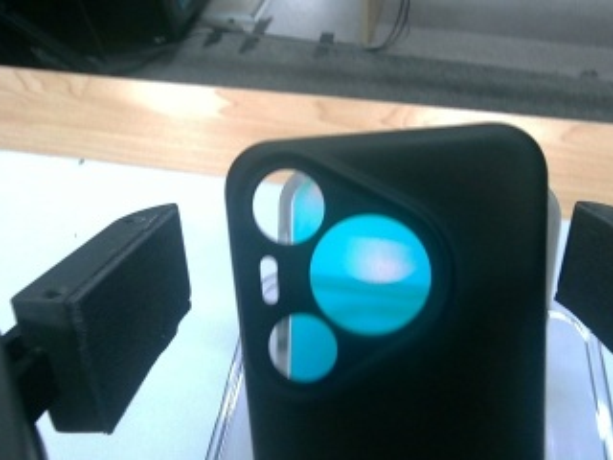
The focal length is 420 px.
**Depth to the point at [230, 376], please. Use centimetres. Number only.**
19

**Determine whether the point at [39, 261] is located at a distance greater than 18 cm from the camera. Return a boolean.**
True

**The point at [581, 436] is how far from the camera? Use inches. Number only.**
6

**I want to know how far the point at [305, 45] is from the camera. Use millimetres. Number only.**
1548

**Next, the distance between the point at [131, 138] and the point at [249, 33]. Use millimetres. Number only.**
1480

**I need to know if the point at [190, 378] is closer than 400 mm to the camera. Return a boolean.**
True

